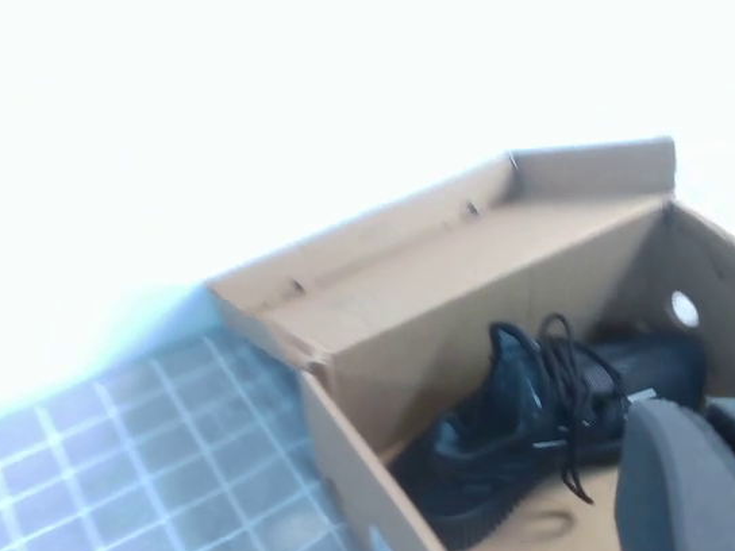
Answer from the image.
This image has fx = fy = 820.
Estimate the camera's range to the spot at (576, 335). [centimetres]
roughly 64.1 cm
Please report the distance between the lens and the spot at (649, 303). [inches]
roughly 26.3 in
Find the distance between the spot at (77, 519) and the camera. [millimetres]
roughly 612 mm
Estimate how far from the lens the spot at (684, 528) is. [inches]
roughly 3.1 in
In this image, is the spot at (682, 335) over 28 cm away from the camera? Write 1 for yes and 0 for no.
1
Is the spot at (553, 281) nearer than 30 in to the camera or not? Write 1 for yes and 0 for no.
1
